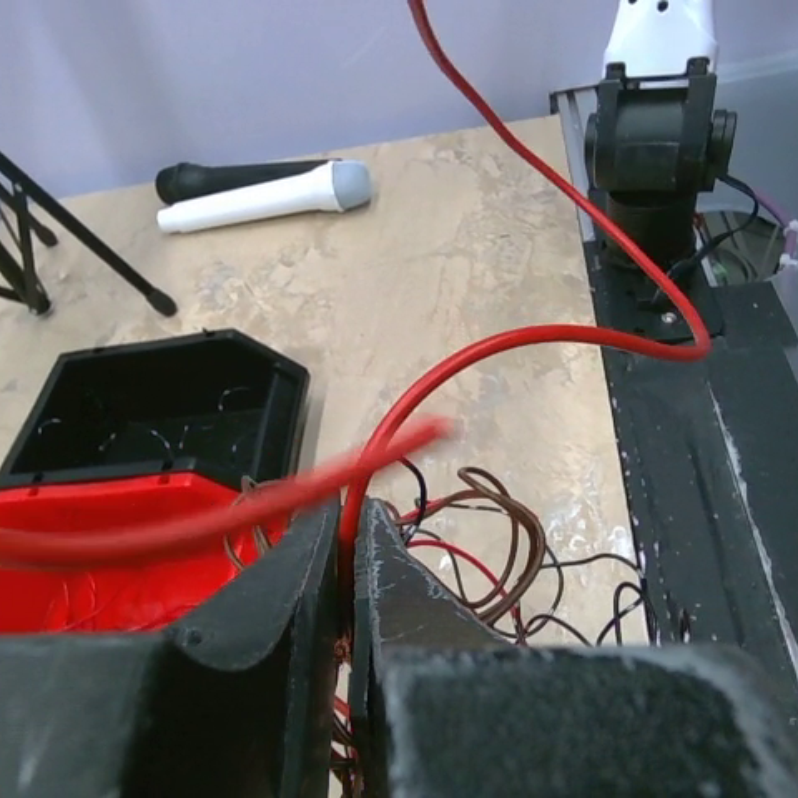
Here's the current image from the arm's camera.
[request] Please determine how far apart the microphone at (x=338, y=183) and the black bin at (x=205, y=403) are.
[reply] 0.270 meters
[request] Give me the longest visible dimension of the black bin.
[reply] 0.185 meters
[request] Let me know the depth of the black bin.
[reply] 0.494 meters
